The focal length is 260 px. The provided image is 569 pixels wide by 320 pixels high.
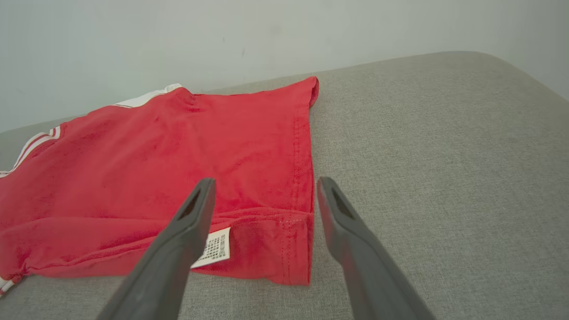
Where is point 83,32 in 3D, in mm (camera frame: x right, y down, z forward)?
(-413, -263, 492)

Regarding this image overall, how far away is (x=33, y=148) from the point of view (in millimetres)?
304

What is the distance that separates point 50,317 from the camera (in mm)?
185

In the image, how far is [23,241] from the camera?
20.9 centimetres

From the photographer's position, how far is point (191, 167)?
26.5 cm

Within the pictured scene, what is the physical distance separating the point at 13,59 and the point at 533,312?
90.7cm

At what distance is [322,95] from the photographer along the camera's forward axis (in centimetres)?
34.3

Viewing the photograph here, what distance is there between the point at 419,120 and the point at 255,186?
189 millimetres

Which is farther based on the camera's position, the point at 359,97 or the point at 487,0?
the point at 487,0

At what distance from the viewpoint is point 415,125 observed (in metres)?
0.274

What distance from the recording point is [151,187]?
0.828 feet

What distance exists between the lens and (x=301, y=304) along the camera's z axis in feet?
0.567

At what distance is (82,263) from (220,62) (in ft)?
1.518

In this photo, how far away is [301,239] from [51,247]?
8.44 inches

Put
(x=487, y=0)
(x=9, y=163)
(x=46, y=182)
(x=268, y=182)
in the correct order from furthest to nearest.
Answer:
1. (x=487, y=0)
2. (x=9, y=163)
3. (x=46, y=182)
4. (x=268, y=182)

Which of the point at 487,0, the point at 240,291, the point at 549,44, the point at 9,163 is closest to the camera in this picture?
the point at 240,291

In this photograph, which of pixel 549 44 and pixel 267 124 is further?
pixel 549 44

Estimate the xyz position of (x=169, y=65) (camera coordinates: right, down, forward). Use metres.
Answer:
(-0.253, -0.207, 0.548)

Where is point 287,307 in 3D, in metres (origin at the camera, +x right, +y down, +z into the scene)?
(0.002, 0.100, 0.172)

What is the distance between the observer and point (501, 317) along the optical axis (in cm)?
15.5

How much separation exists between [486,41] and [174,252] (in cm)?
70.0

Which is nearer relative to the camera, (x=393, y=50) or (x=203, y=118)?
(x=203, y=118)

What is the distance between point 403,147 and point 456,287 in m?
0.128
